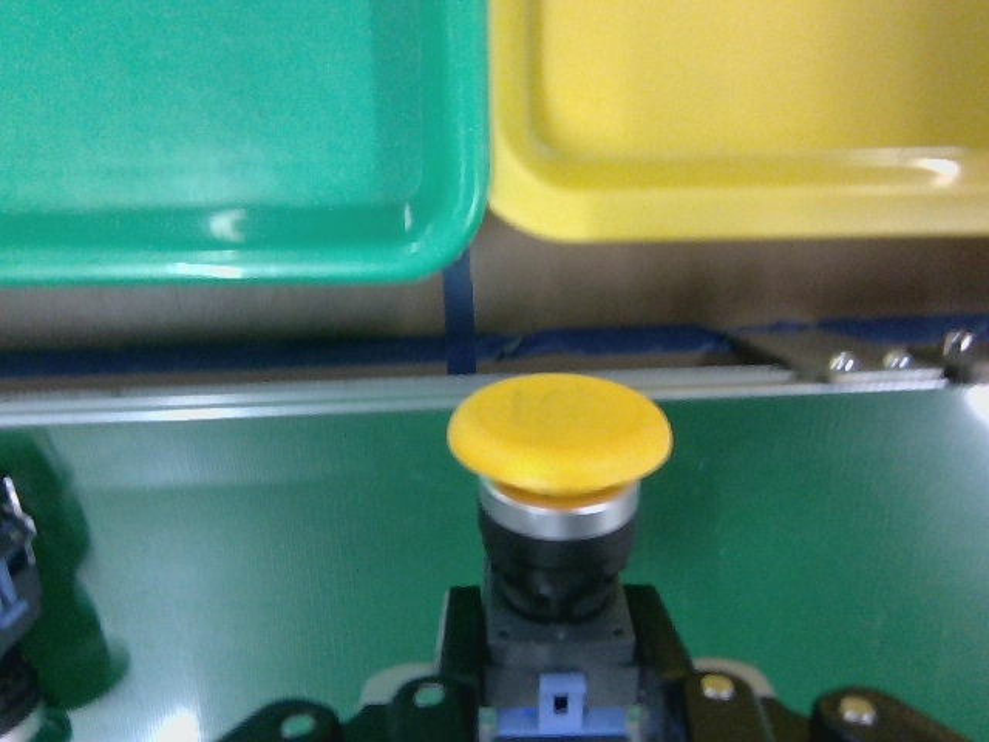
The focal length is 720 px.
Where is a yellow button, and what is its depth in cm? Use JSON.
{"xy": [567, 436], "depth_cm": 12.9}
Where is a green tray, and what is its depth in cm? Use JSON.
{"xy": [221, 139], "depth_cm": 22.4}
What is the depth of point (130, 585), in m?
0.193
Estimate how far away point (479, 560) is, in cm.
19.4
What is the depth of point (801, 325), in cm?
24.8
